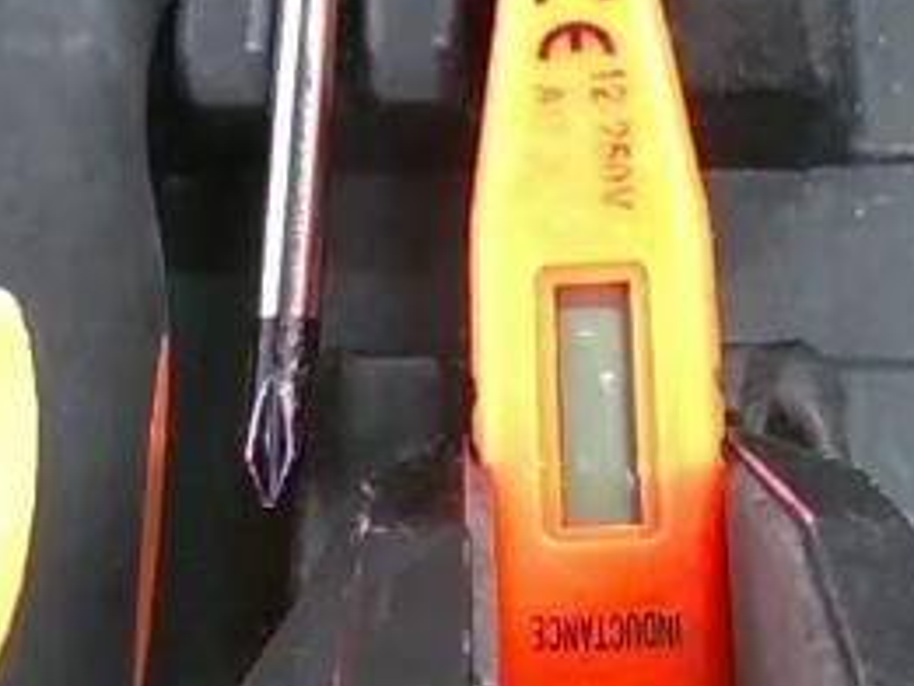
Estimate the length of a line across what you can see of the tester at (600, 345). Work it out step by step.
Actual span ~ 1.6 cm
Edges: (473, 350), (714, 341)
Span in pixels = sqrt((714 - 473)**2 + (350 - 341)**2) = 241 px
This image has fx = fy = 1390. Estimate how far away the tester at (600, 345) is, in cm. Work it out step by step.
Depth = focal length * actual span / span in pixels = 1390 * 1.6 / 241 = 9.2 cm
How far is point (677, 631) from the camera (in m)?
0.088
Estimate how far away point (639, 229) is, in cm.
9.4
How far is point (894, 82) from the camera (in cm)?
12.1
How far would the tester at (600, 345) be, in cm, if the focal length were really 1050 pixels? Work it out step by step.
Depth = focal length * actual span / span in pixels = 1050 * 1.6 / 241 = 7.0 cm
